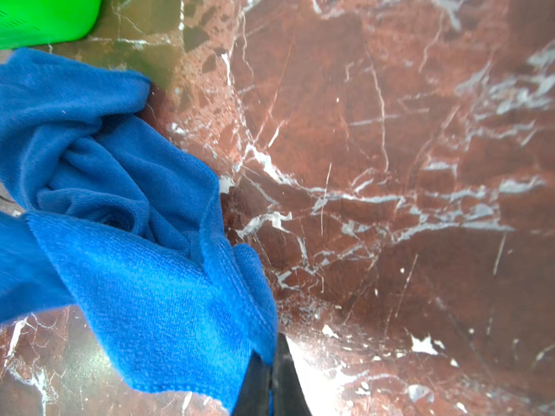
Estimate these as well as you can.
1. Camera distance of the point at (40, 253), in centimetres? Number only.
11.0
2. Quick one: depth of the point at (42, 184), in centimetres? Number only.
15.7
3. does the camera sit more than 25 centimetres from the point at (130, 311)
no
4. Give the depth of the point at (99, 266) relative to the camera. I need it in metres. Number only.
0.106
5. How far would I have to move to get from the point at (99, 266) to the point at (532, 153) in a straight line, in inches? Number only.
8.7
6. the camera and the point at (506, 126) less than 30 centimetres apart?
yes
